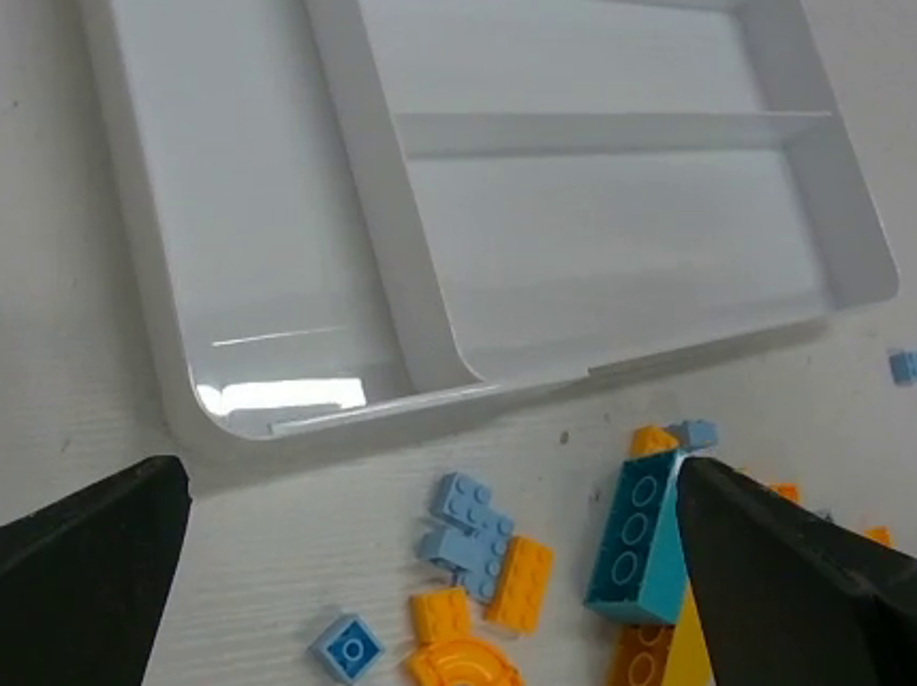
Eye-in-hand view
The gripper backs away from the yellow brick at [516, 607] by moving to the left.
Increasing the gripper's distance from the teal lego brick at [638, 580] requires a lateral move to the left.
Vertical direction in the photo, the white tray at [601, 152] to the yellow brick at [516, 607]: down.
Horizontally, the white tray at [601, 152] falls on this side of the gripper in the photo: right
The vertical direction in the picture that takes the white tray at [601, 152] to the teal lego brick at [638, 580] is down.
